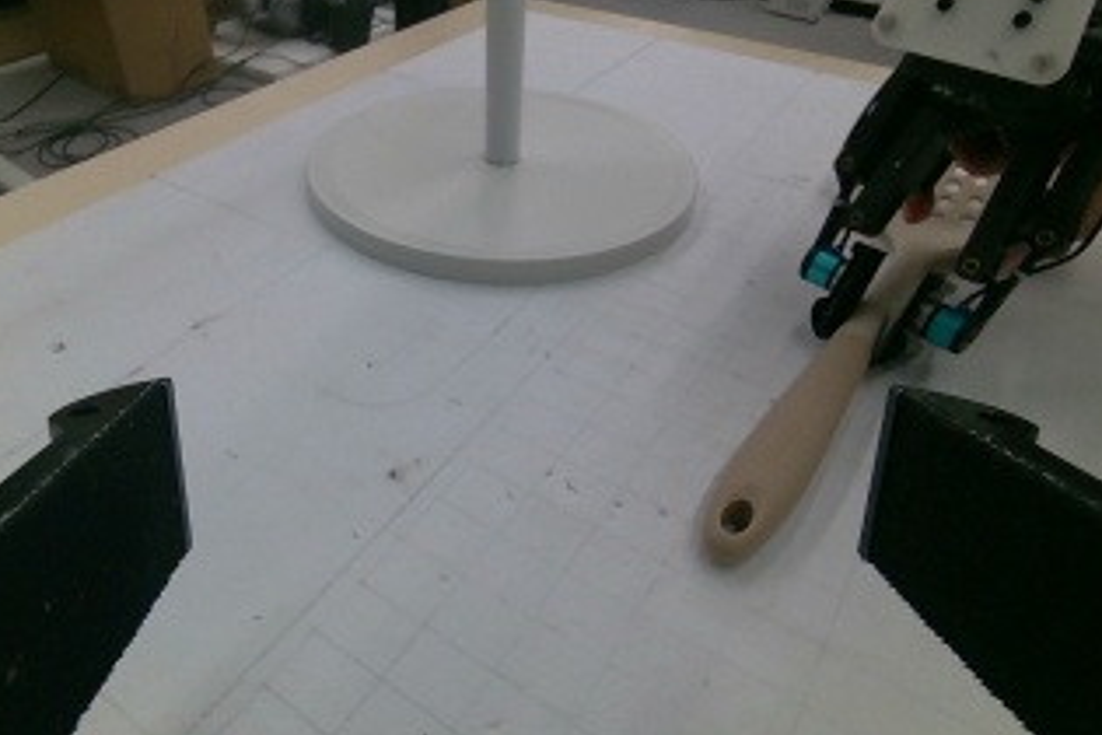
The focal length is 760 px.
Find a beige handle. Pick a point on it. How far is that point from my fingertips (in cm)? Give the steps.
Where the fingertips would meet: at (512, 424), depth ~ 11.4 cm
Beige handle: at (764, 477), depth ~ 24.1 cm
Forward = object depth - fingertip depth = 24.1 - 11.4 = 12.7 cm
Right of the fingertips ~ 9.1 cm
Down from the fingertips ~ 2.5 cm
Distance = sqrt(forward**2 + right**2 + down**2) = sqrt(12.7**2 + 9.1**2 + 2.5**2) = 15.8 cm
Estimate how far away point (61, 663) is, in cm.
7.1
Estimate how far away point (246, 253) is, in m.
0.367
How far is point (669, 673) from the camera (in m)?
0.209
